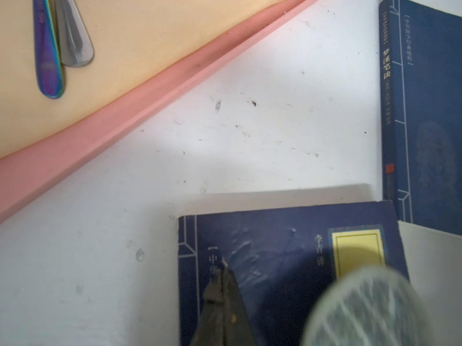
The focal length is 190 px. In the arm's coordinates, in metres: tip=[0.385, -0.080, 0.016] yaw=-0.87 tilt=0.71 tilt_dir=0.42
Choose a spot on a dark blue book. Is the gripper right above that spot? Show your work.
Dark blue book: at (274, 248)
Where the gripper would land: (218, 274)
Gap right in the picture ≈ 0.022 m
Gap up in the picture ≈ 0.014 m
Picture right, in the arm's axes = (cos(yaw), sin(yaw)) = (cos(-0.87), sin(-0.87)) = (0.645, -0.764)
Picture up, in the arm's axes = (-sin(yaw), cos(yaw)) = (0.764, 0.645)
Move = gap right × picture right + gap up × picture up = 0.022 × (0.645, -0.764) + 0.014 × (0.764, 0.645) = (0.025, -0.008) m
Goal = tip + move = (0.385, -0.080) + (0.025, -0.008) = (0.410, -0.088) m
Length of the move = √(0.025² + (-0.008)²) = 0.026 m
Lined up (within 0.02 m)? 0.026 ≥ 0.02, so no
